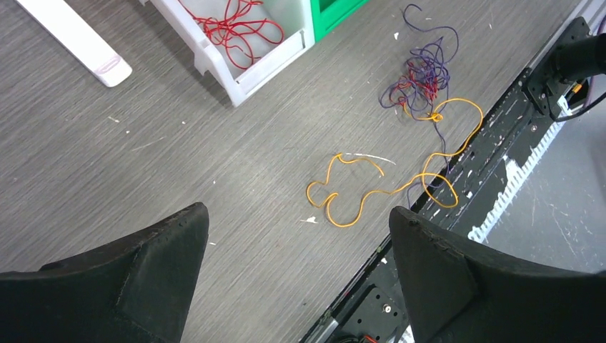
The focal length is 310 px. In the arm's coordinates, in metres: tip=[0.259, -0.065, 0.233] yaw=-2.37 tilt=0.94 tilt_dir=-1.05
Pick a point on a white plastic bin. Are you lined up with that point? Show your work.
White plastic bin: at (239, 87)
Spot straight below the gripper: (239, 193)
Gap right in the image ≈ -0.008 m
Gap up in the image ≈ 0.110 m
Image right, in the arm's axes = (cos(yaw), sin(yaw)) = (cos(-2.37), sin(-2.37)) = (-0.717, -0.697)
Image up, in the arm's axes = (-sin(yaw), cos(yaw)) = (0.697, -0.717)
Move = gap right × image right + gap up × image up = -0.008 × (-0.717, -0.697) + 0.110 × (0.697, -0.717) = (0.082, -0.073) m
Goal = tip + move = (0.259, -0.065) + (0.082, -0.073) = (0.341, -0.138) m
Distance to move = √(0.082² + (-0.073)²) = 0.110 m
Lined up (within 0.02 m)? 0.110 ≥ 0.02, so no
